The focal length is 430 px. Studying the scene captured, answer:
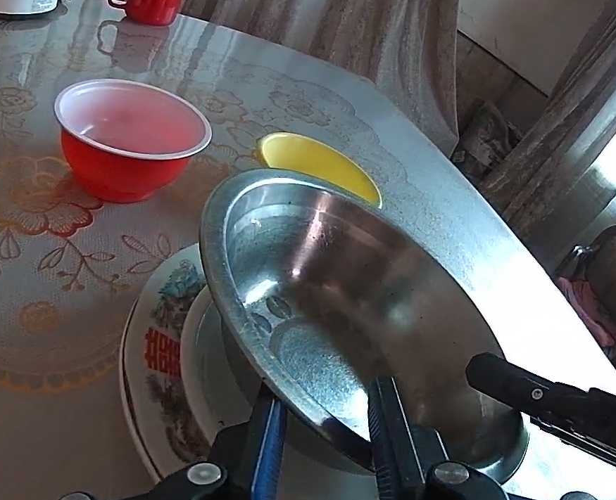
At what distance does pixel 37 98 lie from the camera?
0.33 meters

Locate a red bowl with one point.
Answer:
[132,150]

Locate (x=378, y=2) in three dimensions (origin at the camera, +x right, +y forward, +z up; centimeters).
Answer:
(29.0, 162.7, 107.1)

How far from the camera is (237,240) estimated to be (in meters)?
0.18

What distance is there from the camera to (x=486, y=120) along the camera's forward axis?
8.313ft

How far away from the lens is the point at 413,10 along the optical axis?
1697 millimetres

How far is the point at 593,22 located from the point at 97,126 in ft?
9.25

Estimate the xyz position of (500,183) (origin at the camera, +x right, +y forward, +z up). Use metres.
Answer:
(1.131, 2.355, 0.402)

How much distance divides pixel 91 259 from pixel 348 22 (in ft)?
5.74

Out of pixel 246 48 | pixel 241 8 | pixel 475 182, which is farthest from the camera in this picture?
pixel 475 182

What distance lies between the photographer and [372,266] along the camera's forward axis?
0.24 m

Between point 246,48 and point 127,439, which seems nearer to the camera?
point 127,439

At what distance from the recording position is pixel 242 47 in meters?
0.70

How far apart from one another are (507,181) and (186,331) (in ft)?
8.23

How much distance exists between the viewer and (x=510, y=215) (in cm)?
235.1

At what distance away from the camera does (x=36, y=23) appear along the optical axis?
44.5cm

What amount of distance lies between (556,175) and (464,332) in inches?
93.18

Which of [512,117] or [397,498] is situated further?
[512,117]
